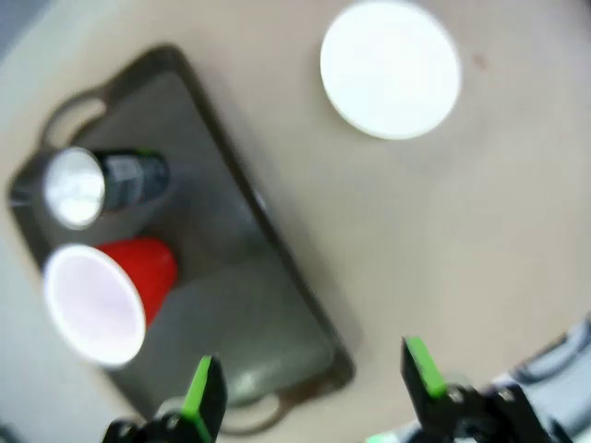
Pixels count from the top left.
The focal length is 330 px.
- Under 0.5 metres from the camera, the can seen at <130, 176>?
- Yep
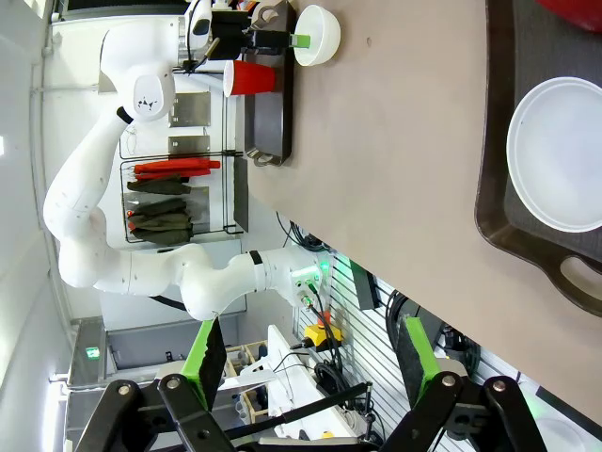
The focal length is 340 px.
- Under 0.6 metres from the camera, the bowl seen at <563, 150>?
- Yep
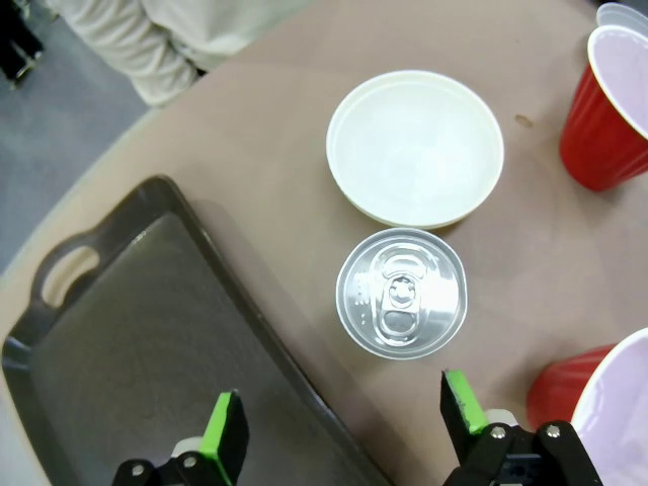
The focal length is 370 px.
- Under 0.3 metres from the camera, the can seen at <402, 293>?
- Yep
